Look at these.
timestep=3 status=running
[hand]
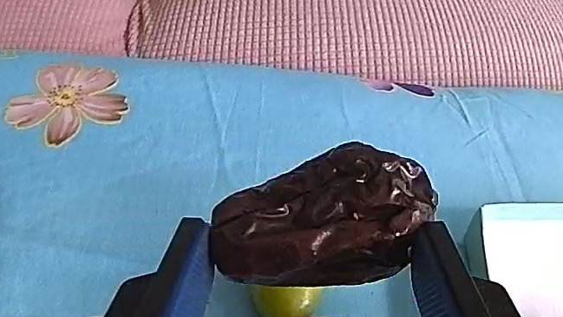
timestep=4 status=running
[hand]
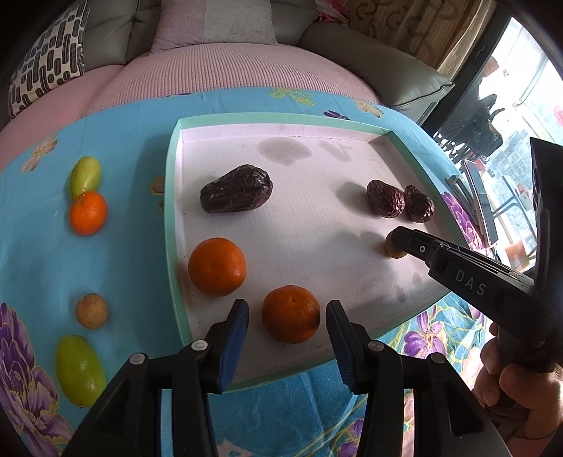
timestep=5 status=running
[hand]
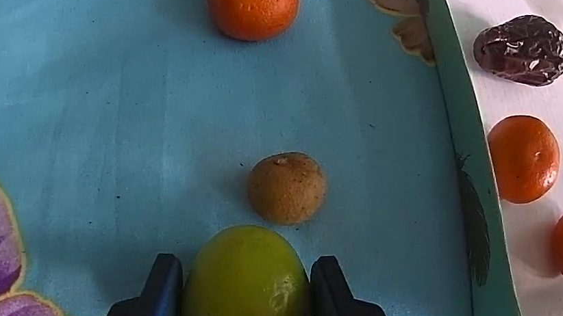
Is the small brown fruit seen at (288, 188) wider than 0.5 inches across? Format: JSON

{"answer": true}

